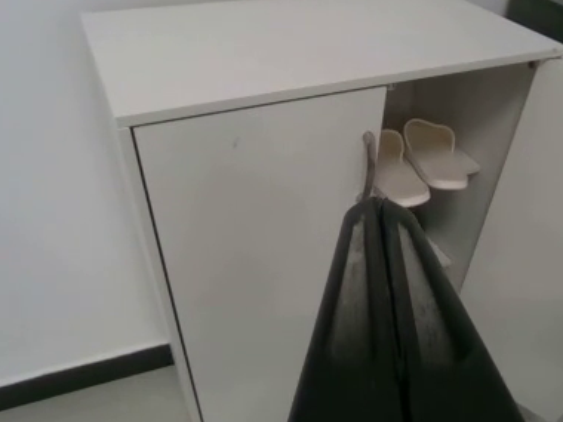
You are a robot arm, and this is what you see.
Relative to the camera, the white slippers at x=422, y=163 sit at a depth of 0.58 meters.
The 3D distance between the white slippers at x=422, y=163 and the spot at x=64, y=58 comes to 0.41 meters.
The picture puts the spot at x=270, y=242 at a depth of 0.44 meters.
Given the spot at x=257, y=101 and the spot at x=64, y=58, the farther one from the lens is the spot at x=64, y=58.
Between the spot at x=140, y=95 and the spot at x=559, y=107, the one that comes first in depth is the spot at x=140, y=95.
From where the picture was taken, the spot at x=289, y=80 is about 0.37 meters away.
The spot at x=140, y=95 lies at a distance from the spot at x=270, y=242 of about 0.16 meters.
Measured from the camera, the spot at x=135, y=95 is 0.34 meters away.
